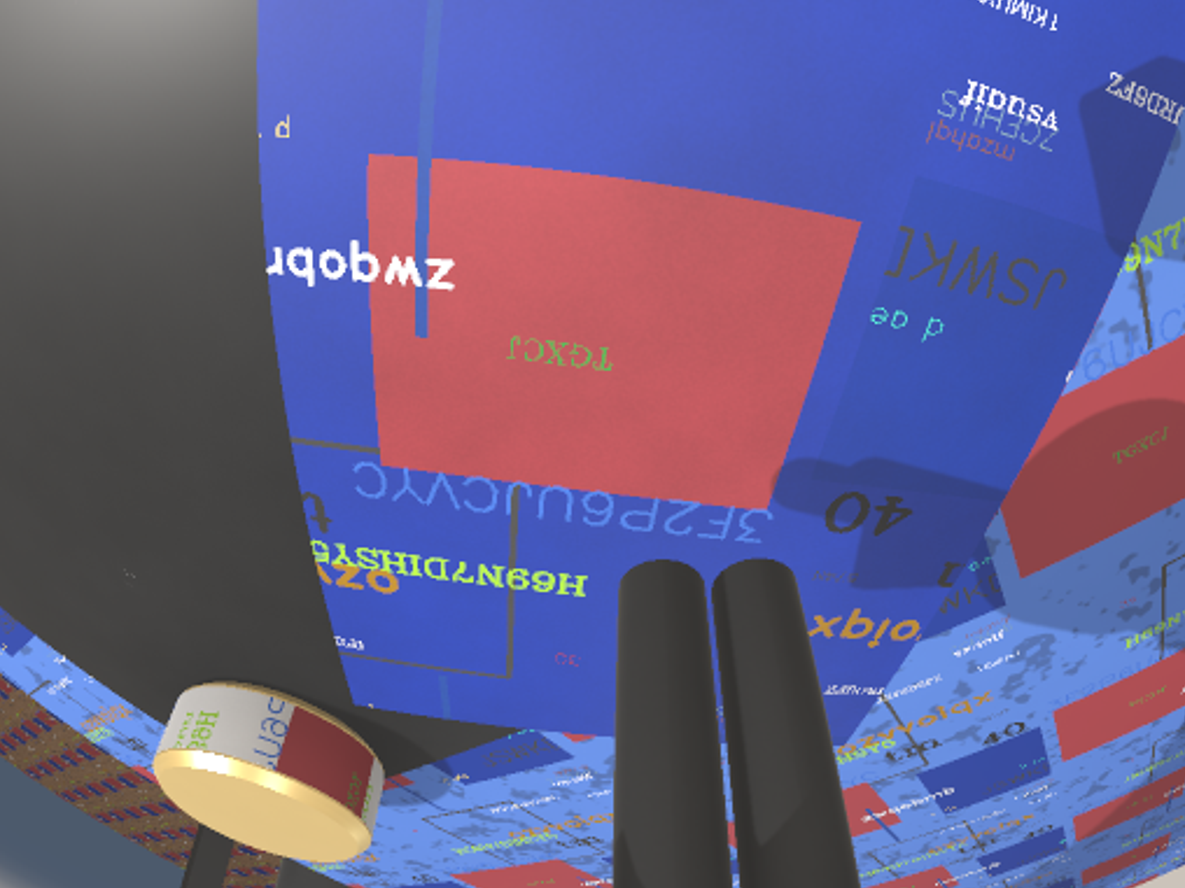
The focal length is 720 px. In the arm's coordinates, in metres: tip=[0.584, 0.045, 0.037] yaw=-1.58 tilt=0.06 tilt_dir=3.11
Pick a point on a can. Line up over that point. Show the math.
Can: pixel (271, 772)
Going straight down, the gripper lands at: (694, 440)
Error right in the picture ≈ -0.125 m
Error up in the picture ≈ -0.112 m
Picture right, in the arm's axes = (cos(yaw), sin(yaw)) = (cos(-1.58), sin(-1.58)) = (-0.009, -1.000)
Picture up, in the arm's axes = (-sin(yaw), cos(yaw)) = (1.000, -0.009)
Move = error right * picture right + error up * picture up = -0.125 * (-0.009, -1.000) + (-0.112) * (1.000, -0.009) = (-0.111, 0.126) m
New position = tip + move = (0.584, 0.045) + (-0.111, 0.126) = (0.473, 0.171) m
Length of the move = sqrt((-0.111)^2 + 0.126^2) = 0.168 m
Already lined up (within 0.02 m)? 0.168 >= 0.02, so no
